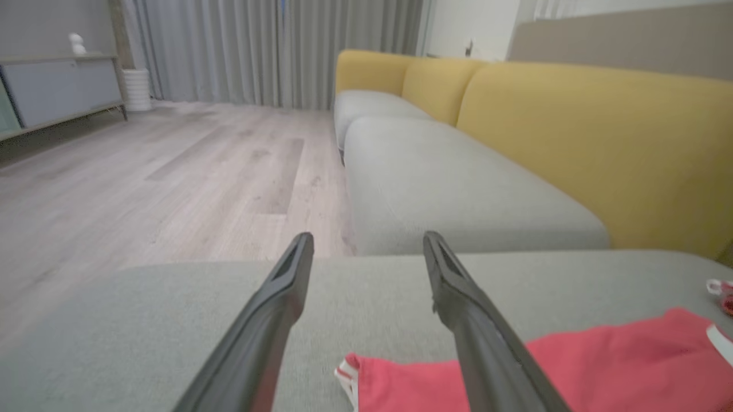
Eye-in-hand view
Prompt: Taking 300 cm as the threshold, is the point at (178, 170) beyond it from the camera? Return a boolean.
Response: False

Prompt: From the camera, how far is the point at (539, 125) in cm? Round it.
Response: Around 94 cm.

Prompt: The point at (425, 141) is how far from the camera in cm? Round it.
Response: Around 101 cm.

